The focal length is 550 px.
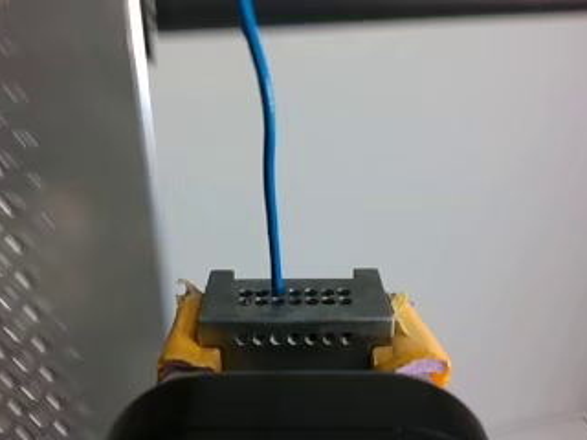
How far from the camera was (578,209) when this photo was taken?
1.192 meters

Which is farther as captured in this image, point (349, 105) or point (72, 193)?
point (349, 105)

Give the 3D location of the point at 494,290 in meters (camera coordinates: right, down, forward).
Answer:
(0.443, 0.156, 1.226)

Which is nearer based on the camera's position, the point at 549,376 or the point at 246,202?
the point at 246,202

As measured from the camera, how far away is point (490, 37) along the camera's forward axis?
0.981 meters

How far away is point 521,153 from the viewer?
110.1 centimetres

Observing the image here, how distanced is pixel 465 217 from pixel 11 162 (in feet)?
3.302

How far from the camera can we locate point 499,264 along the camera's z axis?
1.200 m

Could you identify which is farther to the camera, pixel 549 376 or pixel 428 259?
pixel 549 376

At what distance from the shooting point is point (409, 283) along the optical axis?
3.812 feet

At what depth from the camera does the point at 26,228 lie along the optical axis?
254mm

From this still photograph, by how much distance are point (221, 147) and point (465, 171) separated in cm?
49.1

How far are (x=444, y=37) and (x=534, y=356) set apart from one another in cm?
81.2

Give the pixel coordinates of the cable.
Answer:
(265, 156)

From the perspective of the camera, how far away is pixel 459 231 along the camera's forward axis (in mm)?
1141

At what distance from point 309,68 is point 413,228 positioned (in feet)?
1.281

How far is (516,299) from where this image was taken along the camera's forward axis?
1251mm

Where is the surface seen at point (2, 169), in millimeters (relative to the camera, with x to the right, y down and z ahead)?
(-127, -22, 240)
